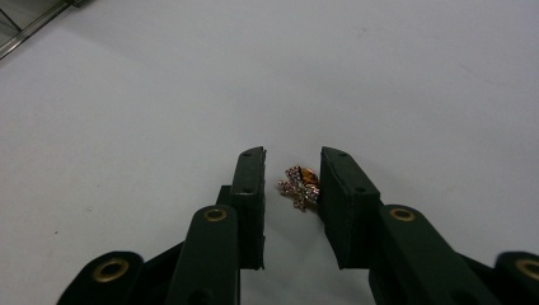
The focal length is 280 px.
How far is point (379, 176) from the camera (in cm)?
11.7
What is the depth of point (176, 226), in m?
0.106
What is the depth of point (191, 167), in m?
0.118
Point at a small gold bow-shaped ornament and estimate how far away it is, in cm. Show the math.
Position in the image: (300, 187)
Opposite edges: (288, 171), (315, 203)
Apparent size = √((315 - 288)² + (203 - 171)²) = 42 px
Actual size ≈ 1.5 cm
Depth = focal length × actual size / apparent size = 280 × 1.5 / 42 = 10.0 cm
